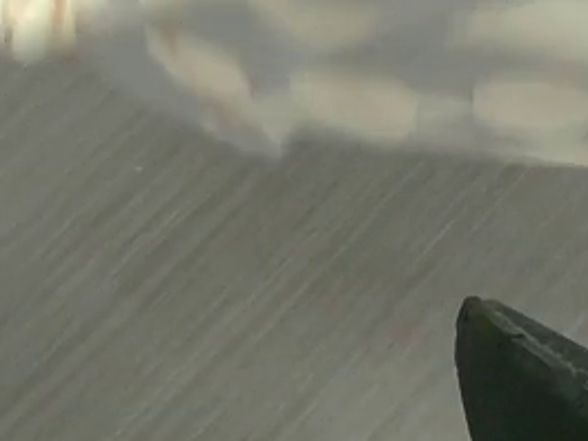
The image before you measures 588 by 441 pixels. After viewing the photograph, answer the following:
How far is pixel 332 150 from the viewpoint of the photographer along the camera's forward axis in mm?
510

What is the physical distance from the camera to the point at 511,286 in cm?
47.6

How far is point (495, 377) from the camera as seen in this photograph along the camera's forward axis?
0.442 ft

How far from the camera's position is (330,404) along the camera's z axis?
460 millimetres

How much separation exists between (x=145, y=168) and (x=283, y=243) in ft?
0.31

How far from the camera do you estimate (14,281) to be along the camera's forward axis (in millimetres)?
494

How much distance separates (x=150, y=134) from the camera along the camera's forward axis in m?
0.52

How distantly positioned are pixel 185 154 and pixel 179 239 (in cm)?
5.3

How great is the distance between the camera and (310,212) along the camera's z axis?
0.50m

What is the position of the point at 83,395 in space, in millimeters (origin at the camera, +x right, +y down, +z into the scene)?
(-115, 95, 469)

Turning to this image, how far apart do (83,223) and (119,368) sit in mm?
89

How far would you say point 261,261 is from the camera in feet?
1.61

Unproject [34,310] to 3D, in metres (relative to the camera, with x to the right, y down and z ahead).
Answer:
(-0.148, 0.051, 0.487)

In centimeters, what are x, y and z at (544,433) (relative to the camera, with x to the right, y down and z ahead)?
(3.2, 2.7, 11.5)

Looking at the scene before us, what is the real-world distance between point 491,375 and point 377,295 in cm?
34.4

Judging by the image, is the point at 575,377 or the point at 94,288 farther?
the point at 94,288

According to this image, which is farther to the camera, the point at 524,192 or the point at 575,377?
the point at 524,192

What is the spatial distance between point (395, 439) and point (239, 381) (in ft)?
0.28

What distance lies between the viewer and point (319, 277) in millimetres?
484

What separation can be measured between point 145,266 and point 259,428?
0.11 meters
